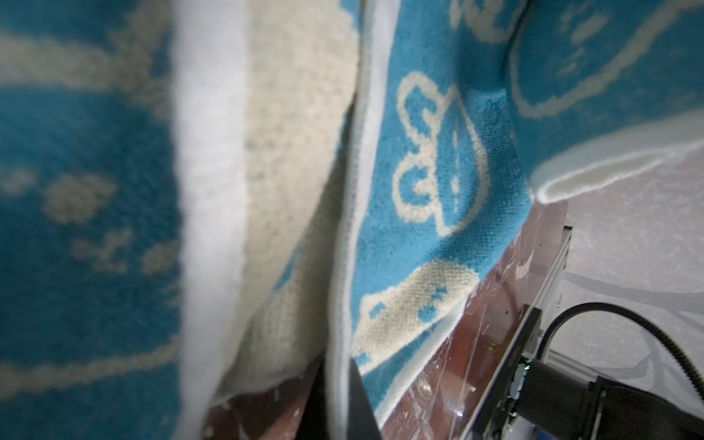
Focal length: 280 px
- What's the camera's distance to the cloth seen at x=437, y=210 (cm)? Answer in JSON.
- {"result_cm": 9.8}
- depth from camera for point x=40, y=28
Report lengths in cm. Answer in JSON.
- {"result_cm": 3.3}
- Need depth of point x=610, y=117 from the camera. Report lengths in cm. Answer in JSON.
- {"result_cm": 8.0}
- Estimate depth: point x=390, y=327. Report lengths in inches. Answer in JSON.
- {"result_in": 4.0}
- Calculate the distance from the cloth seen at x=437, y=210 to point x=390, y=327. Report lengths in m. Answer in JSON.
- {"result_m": 0.042}
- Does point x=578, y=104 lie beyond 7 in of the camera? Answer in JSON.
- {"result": false}
